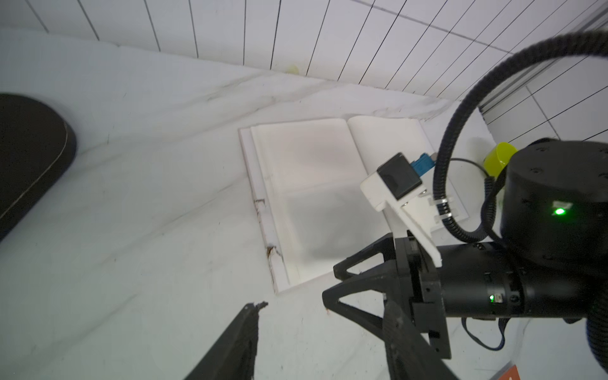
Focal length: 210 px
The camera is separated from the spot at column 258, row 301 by 259 millimeters.
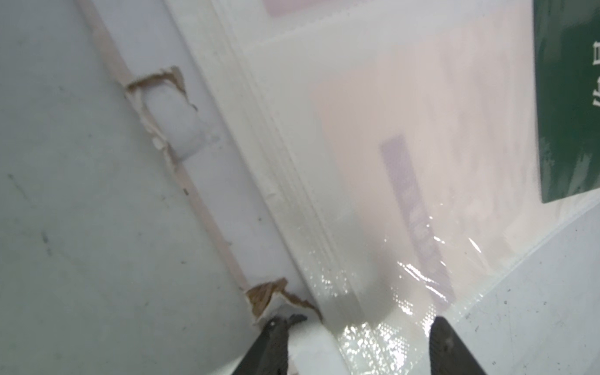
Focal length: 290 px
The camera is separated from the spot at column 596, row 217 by 140 millimeters.
